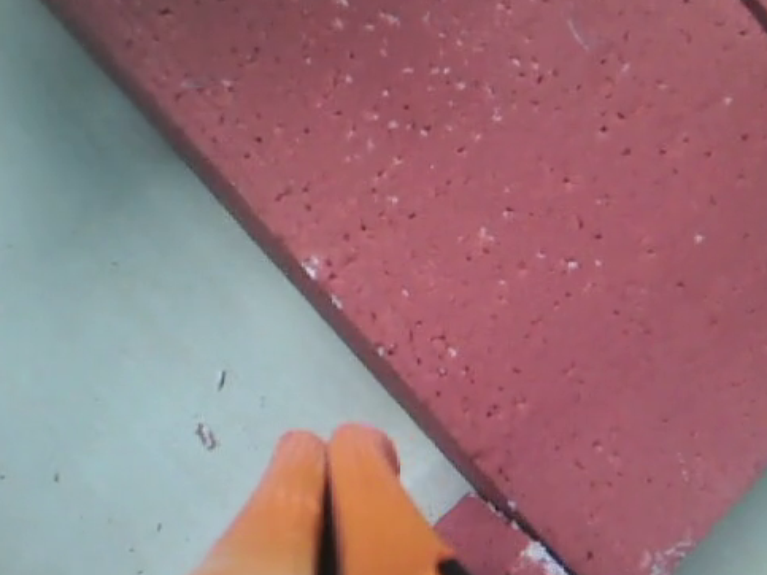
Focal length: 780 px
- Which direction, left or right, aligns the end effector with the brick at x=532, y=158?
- Right.
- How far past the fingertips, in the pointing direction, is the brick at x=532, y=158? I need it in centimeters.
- ~7.1 cm.
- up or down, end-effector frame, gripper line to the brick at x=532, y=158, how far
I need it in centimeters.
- 3.6 cm up.
